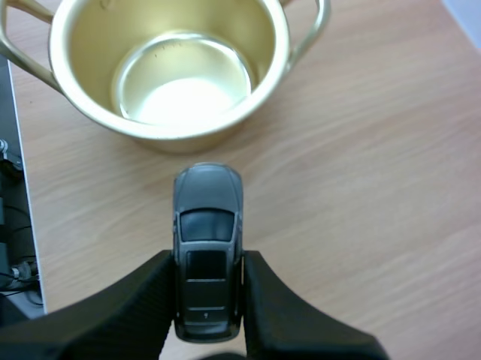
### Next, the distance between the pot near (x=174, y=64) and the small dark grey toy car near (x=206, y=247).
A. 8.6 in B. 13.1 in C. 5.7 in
A

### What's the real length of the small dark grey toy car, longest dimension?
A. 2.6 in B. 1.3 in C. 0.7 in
A

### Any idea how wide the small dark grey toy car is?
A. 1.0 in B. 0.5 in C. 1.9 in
A

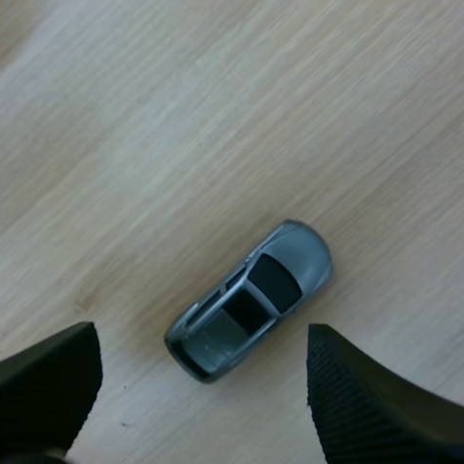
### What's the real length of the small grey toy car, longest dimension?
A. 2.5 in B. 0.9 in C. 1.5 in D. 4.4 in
A

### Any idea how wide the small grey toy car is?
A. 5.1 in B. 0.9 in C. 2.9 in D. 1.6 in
B

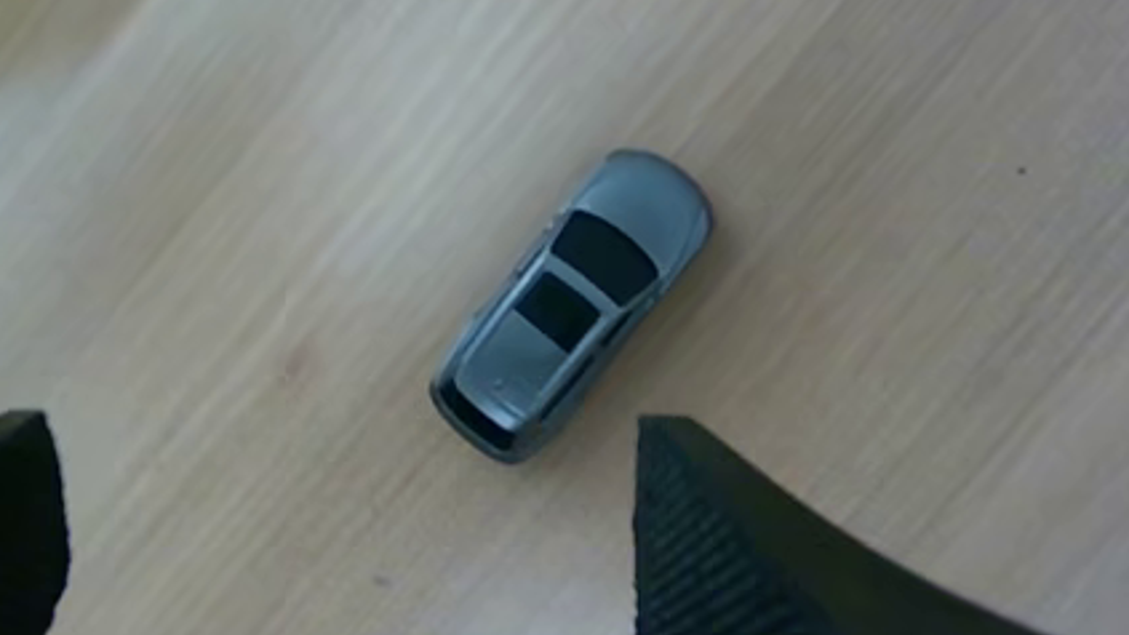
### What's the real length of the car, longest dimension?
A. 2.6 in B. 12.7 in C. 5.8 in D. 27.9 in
A

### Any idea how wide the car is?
1.0 in

